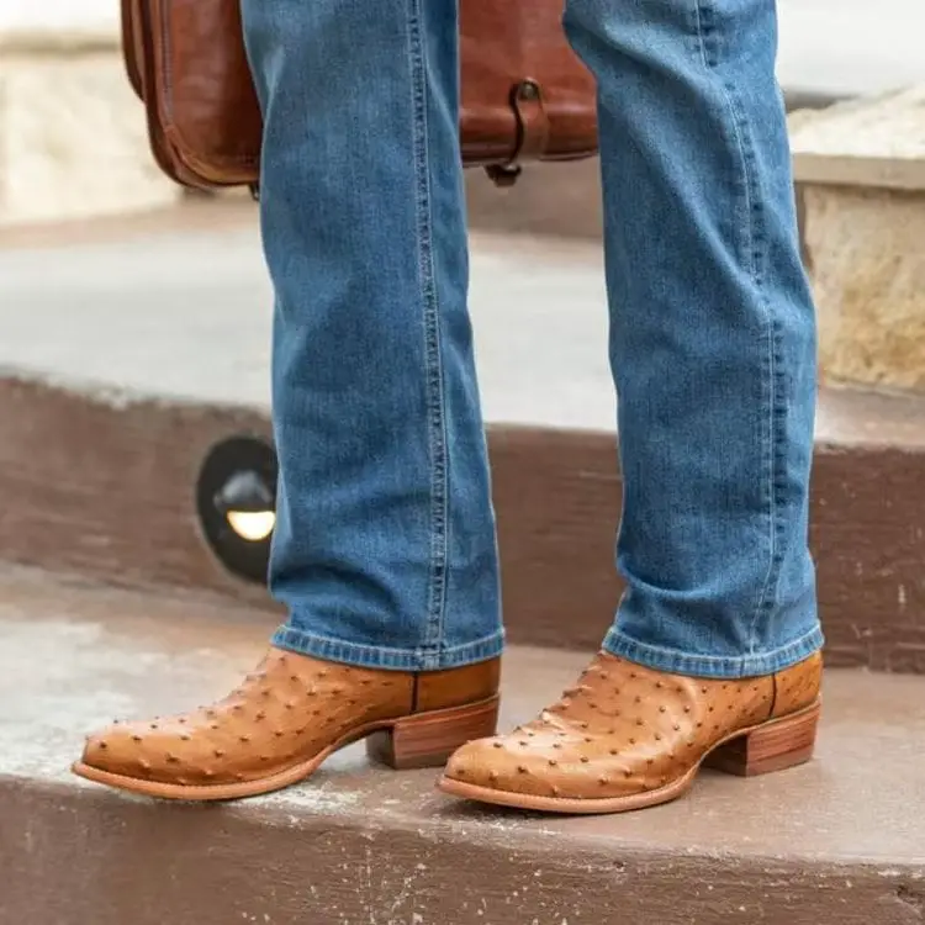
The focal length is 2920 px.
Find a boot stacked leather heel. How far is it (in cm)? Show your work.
Position in the image: (432, 735)
Opposite edges: (370, 756), (497, 714)
Apparent size = sqrt((497 - 370)^2 + (756 - 714)^2) = 134 px
True size: about 9.3 cm
Depth = focal length * true size / apparent size = 2920 * 9.3 / 134 = 202.7 cm
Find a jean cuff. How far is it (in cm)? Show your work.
Position in the image: (386, 654)
Opposite edges: (273, 644), (497, 656)
Apparent size = sqrt((497 - 273)^2 + (656 - 644)^2) = 224 px
True size: about 15.2 cm
Depth = focal length * true size / apparent size = 2920 * 15.2 / 224 = 198.1 cm
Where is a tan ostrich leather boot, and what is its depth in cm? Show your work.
Position in the image: (296, 727)
Opposite edges: (74, 767), (496, 693)
Apparent size = sqrt((496 - 74)^2 + (767 - 693)^2) = 428 px
True size: about 28.8 cm
Depth = focal length * true size / apparent size = 2920 * 28.8 / 428 = 196.5 cm
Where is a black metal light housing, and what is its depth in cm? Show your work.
Position in the image: (239, 505)
Opposite edges: (236, 437), (242, 577)
Apparent size = sqrt((242 - 236)^2 + (577 - 437)^2) = 140 px
True size: about 12.0 cm
Depth = focal length * true size / apparent size = 2920 * 12.0 / 140 = 250.3 cm
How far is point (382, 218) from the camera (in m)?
1.91
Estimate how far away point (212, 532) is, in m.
2.52
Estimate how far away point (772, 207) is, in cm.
186.6
